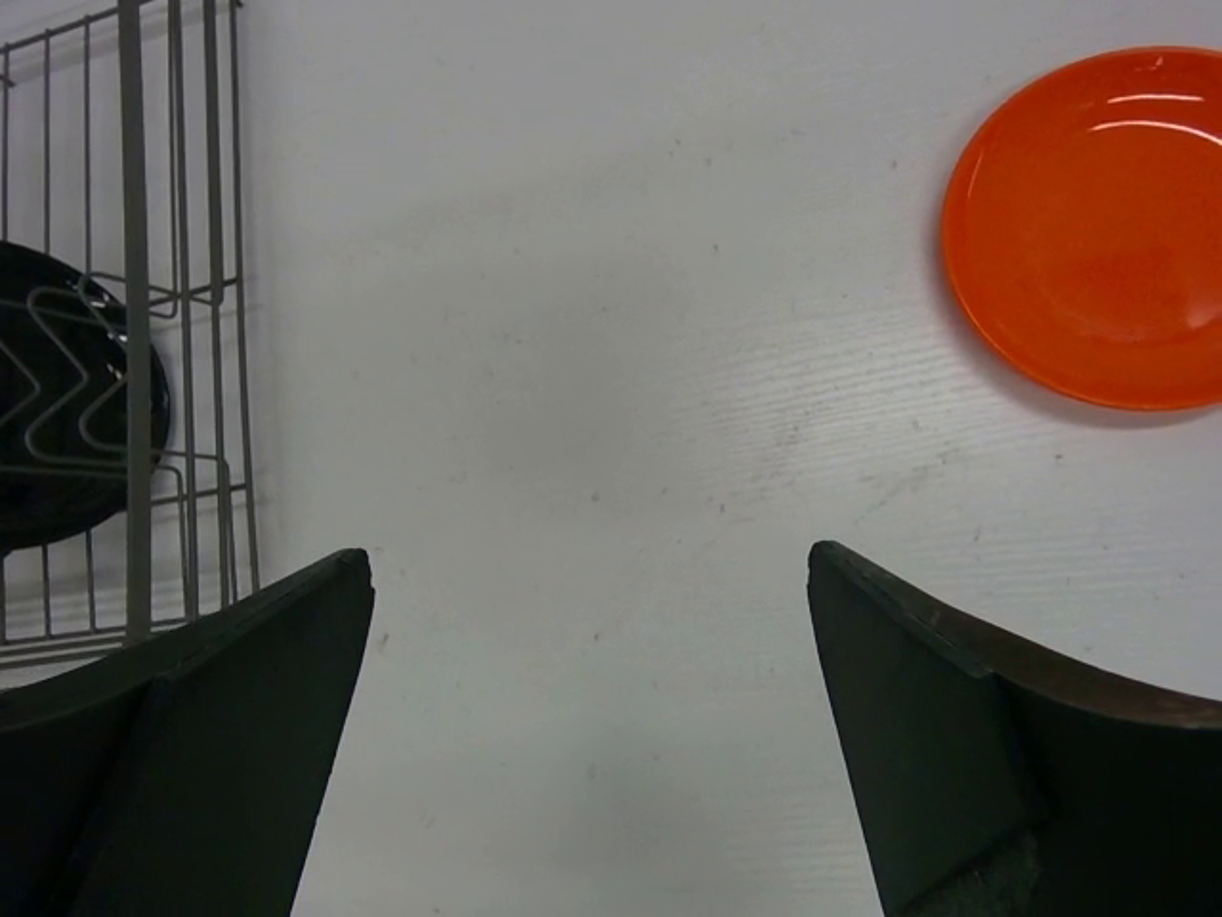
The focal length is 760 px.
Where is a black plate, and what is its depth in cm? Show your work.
Location: (67, 411)
Opposite edges: (63, 264), (63, 537)
Apparent size = 537 − 264 = 273 px
Real size ≈ 13.1 cm
Depth = focal length × real size / apparent size = 760 × 13.1 / 273 = 36.5 cm
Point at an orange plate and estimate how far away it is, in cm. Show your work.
Location: (1095, 224)
Opposite edges: (1080, 62), (1080, 400)
Apparent size = 400 − 62 = 338 px
Real size ≈ 14.2 cm
Depth = focal length × real size / apparent size = 760 × 14.2 / 338 = 31.9 cm
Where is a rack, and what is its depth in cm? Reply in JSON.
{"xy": [180, 289], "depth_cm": 42.2}
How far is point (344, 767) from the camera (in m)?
0.363
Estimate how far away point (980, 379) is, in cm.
31.6
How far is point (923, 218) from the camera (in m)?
0.330
